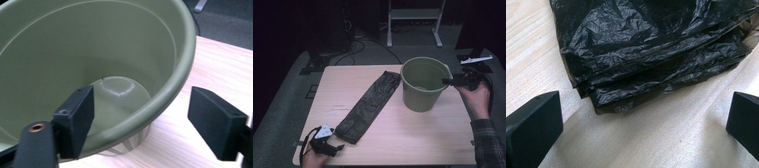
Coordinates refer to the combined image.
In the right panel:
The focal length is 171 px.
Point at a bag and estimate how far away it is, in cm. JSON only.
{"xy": [659, 50], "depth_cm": 7.8}
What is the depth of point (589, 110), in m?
0.104
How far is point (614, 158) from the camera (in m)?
0.092
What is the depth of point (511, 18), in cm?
13.7
